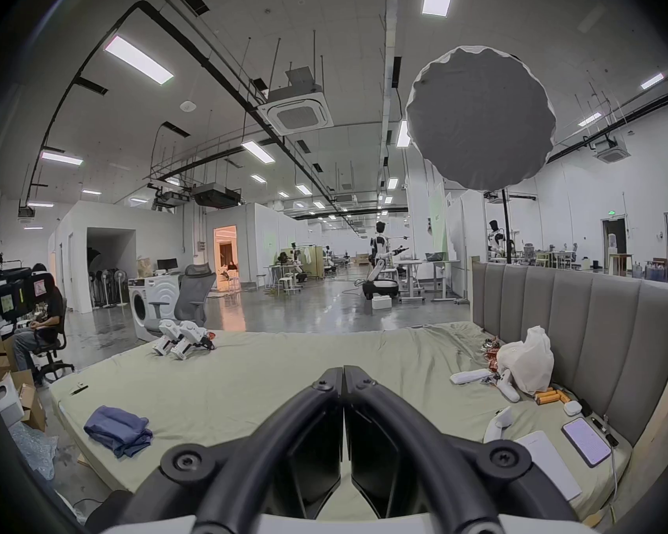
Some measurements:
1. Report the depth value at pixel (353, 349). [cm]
98.9 centimeters
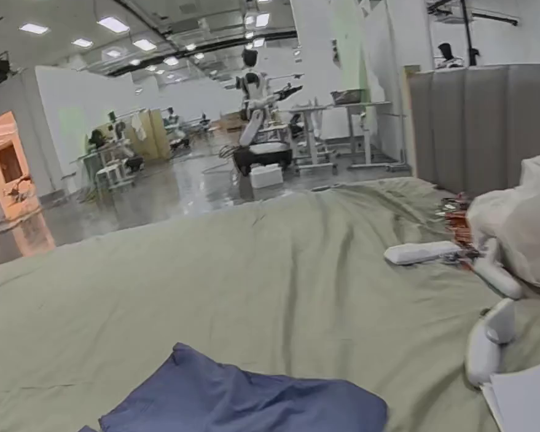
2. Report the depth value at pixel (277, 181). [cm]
361.1 centimeters
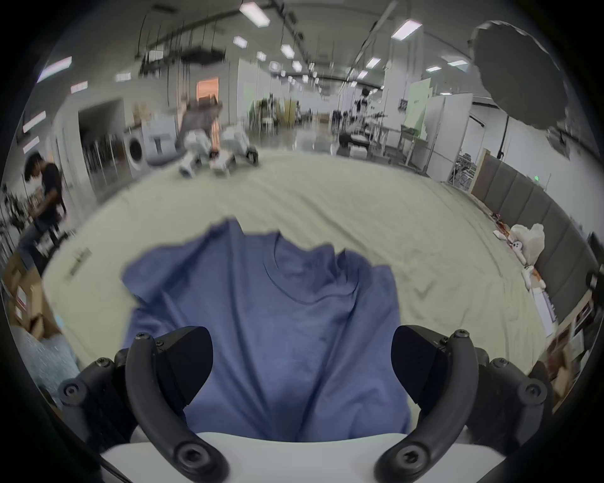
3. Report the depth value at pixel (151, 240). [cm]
29.4 centimeters
